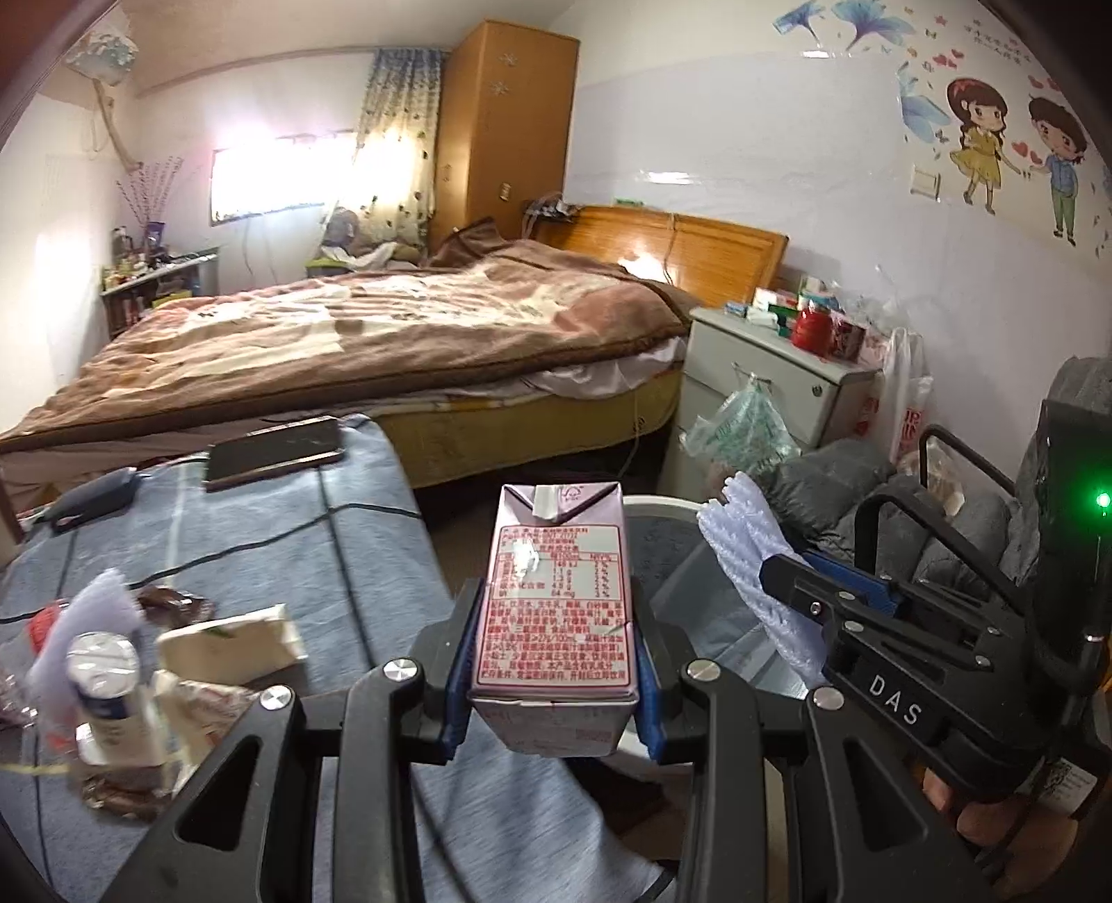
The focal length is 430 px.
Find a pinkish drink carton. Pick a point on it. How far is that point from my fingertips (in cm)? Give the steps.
Where the fingertips would meet: pixel (549, 591), depth ≈ 13.1 cm
Pinkish drink carton: pixel (554, 685), depth ≈ 8.0 cm
Forward = object depth - fingertip depth = 8.0 - 13.1 = -5.1 cm
Right of the fingertips ≈ 0.1 cm
Down from the fingertips ≈ 0.7 cm
Straight-line distance = √(forward² + right² + down²) = √((-5.1)² + 0.1² + 0.7²) = 5.1 cm
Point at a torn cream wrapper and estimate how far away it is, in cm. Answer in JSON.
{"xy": [244, 647], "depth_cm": 17.3}
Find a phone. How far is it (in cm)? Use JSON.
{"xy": [279, 449], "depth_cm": 37.9}
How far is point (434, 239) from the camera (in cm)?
230.6
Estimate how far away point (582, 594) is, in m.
0.10
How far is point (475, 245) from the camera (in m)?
1.88
